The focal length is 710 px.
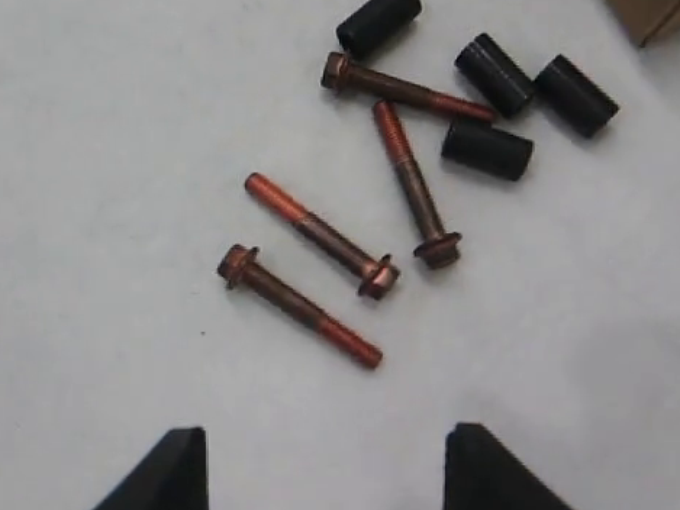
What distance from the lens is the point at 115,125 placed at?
0.305 m

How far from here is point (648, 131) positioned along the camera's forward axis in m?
0.313

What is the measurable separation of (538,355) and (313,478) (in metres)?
0.103

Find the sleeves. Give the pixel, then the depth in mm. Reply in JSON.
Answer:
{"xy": [489, 148], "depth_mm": 292}

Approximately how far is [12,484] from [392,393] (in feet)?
0.496

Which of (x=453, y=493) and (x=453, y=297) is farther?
(x=453, y=297)

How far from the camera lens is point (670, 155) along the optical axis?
1.021 feet

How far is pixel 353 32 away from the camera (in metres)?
0.296

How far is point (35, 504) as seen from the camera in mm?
273

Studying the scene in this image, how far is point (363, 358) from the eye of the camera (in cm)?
28.3

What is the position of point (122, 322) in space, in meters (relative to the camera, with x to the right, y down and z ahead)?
(-0.088, 0.027, 0.288)

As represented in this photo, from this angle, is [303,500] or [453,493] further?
[303,500]

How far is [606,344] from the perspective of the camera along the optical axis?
29.6 cm

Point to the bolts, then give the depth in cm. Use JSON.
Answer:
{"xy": [303, 310], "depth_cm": 28.2}

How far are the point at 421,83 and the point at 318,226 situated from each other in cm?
8.1

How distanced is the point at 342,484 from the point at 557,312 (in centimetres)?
11.2

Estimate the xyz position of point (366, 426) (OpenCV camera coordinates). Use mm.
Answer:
(10, 69, 286)

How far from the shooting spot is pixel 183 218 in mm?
298
